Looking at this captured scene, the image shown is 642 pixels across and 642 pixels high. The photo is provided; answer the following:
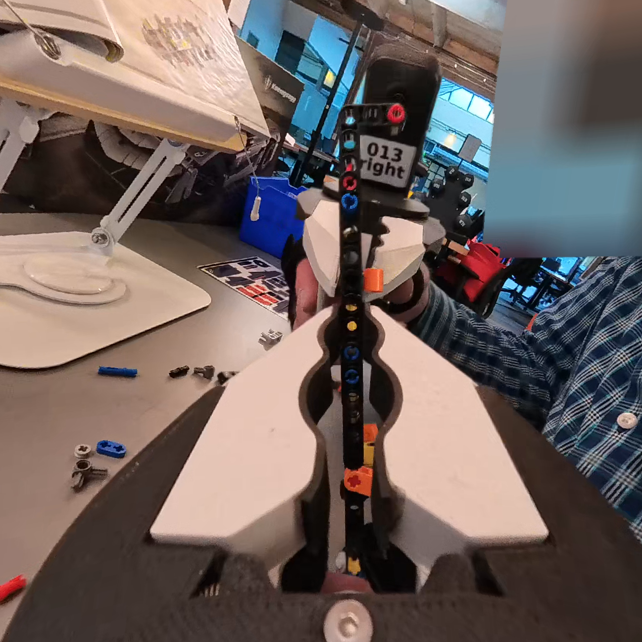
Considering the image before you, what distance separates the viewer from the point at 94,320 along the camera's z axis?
0.334 meters

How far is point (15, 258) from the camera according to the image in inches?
14.33

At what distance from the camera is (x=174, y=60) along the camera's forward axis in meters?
0.342

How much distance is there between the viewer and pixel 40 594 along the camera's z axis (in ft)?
0.186

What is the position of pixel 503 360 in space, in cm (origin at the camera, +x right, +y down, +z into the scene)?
(18.4, 4.2, 38.2)

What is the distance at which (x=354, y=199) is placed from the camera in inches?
5.26

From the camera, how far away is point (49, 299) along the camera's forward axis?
1.105ft

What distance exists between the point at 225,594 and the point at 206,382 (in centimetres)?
28.5

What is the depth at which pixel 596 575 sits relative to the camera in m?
0.052

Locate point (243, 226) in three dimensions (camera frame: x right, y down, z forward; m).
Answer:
(-0.124, -0.152, 0.693)

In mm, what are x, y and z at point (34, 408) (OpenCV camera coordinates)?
(-165, 53, 243)

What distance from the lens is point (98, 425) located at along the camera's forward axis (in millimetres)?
248

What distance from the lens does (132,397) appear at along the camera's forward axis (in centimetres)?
28.0

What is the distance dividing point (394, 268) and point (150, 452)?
12.9cm
